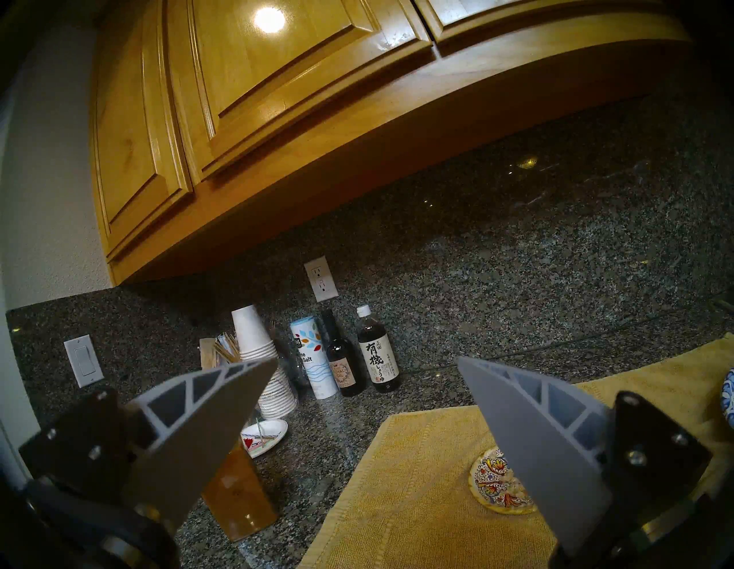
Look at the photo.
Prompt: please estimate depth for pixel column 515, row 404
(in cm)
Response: Around 7.6 cm.

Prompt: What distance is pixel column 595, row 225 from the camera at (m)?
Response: Pixel column 595, row 225 sits about 0.500 m away.

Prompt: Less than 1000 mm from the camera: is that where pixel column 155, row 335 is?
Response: yep

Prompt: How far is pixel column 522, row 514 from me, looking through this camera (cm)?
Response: Its depth is about 22.8 cm.

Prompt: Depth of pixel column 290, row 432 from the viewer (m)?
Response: The camera is 0.581 m from pixel column 290, row 432.

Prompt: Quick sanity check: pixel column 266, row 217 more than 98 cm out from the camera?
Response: nope

